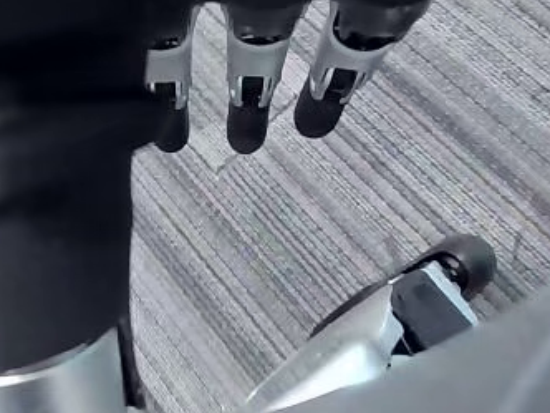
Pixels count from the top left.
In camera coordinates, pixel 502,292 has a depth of 490 mm.
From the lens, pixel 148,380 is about 510 mm away.
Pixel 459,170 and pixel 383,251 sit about 102 mm from each other.
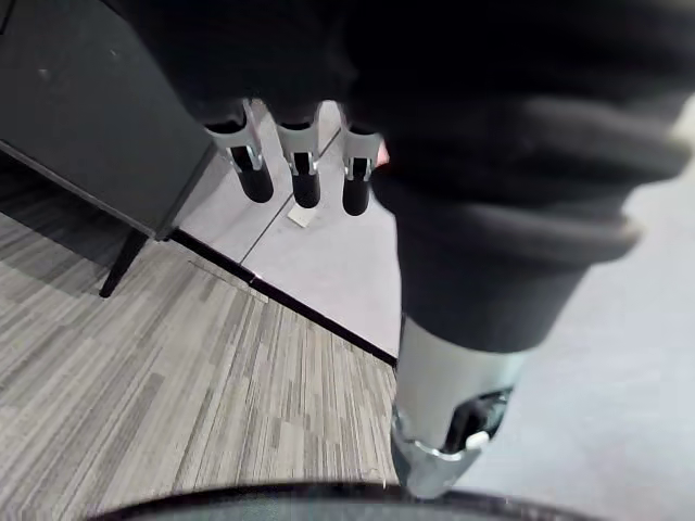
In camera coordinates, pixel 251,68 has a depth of 62 mm.
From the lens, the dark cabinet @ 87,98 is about 521 mm away.
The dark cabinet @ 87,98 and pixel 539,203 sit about 705 mm from each other.
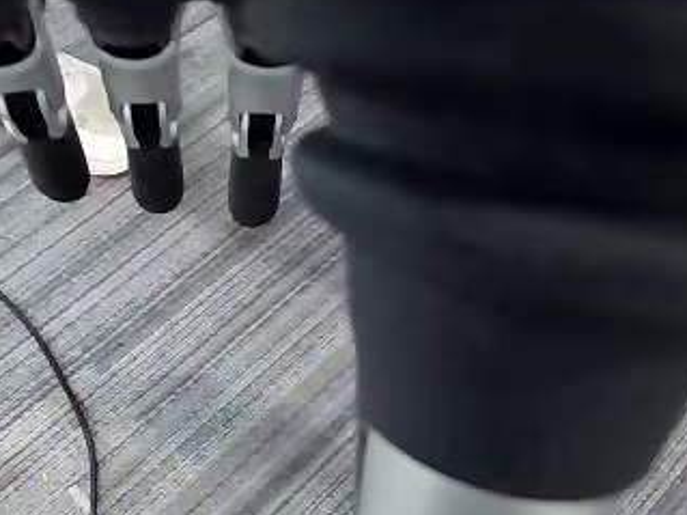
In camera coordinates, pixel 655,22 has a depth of 68 mm.
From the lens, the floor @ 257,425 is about 521 mm away.
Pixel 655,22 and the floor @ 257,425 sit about 491 mm from each other.
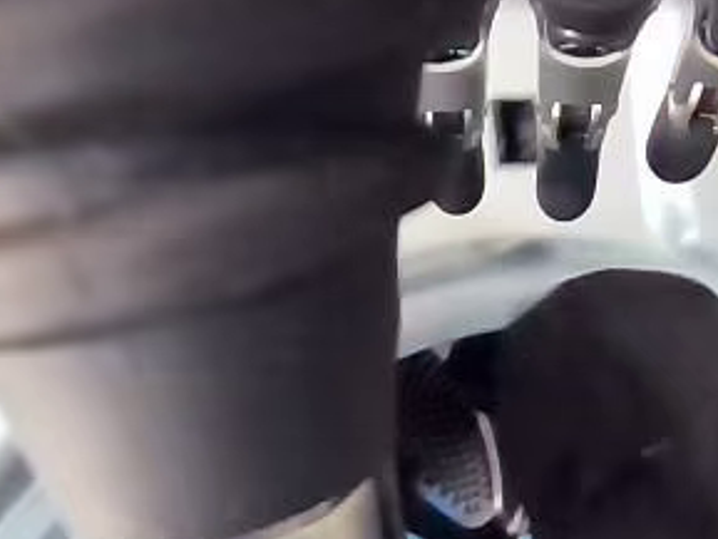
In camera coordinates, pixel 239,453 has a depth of 60 mm.
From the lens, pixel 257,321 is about 57 mm away.
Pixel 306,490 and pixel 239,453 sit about 8 mm from each other.
